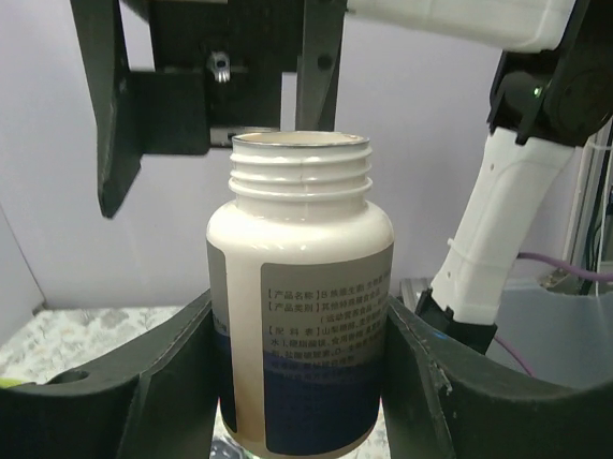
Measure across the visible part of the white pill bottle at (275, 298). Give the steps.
Actual span ~ 4.5 cm
Endpoints: (213, 298), (387, 298)
Apparent span = 387 - 213 = 174 px
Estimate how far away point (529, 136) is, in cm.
36.1
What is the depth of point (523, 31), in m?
0.32
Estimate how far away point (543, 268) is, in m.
0.74
